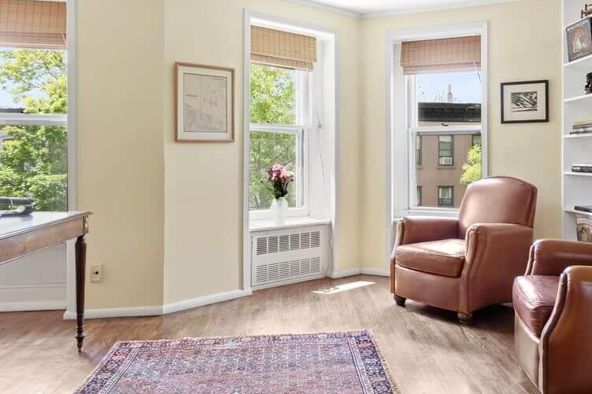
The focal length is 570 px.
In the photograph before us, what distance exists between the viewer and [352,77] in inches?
203

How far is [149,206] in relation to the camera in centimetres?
421

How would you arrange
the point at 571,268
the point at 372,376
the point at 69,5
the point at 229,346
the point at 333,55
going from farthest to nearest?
the point at 333,55, the point at 69,5, the point at 229,346, the point at 372,376, the point at 571,268

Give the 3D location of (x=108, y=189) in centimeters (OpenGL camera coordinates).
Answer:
(-125, 6, -418)

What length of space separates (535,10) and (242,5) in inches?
93.1

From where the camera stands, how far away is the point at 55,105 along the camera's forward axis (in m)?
4.38

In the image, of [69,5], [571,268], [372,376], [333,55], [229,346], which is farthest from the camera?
[333,55]

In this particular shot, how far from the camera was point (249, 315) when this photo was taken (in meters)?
4.12

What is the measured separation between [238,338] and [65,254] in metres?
1.55

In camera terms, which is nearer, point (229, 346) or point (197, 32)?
point (229, 346)

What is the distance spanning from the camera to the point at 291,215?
206 inches

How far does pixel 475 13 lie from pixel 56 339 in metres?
3.91

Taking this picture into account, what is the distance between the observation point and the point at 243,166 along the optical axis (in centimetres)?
461

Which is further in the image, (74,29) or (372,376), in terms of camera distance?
(74,29)

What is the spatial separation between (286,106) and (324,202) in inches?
37.0

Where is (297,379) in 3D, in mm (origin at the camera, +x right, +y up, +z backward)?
(27, -886, -2888)

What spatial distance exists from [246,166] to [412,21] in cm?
197

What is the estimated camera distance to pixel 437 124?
16.5ft

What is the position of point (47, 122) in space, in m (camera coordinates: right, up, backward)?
(-1.72, 0.54, -4.37)

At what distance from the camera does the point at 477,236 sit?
3.72m

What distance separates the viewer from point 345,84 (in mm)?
5125

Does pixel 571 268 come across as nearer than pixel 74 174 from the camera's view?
Yes

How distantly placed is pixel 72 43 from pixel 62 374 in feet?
7.09
